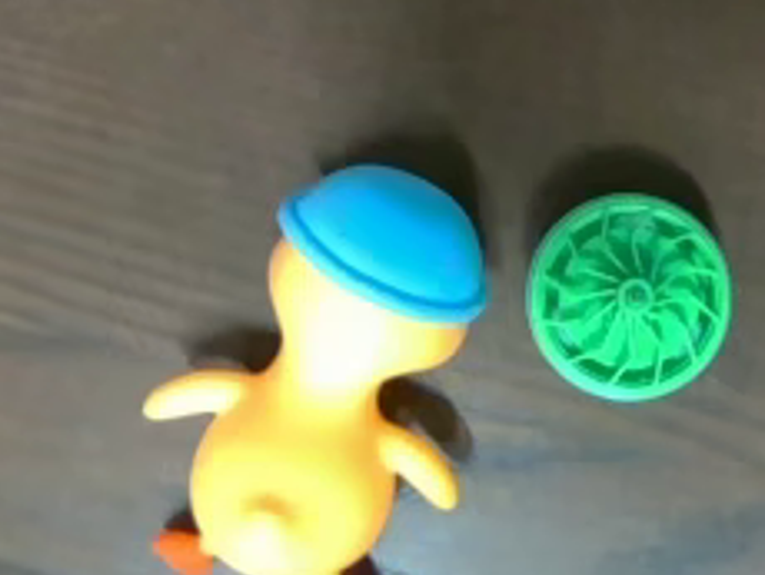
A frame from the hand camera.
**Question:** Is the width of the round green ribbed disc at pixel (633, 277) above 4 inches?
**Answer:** Nope.

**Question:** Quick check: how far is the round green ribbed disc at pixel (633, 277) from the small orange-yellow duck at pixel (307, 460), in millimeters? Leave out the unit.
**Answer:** 90

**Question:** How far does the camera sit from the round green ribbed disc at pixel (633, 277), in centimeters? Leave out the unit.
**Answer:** 26.9

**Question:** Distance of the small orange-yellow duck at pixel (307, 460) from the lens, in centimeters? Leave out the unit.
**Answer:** 25.3

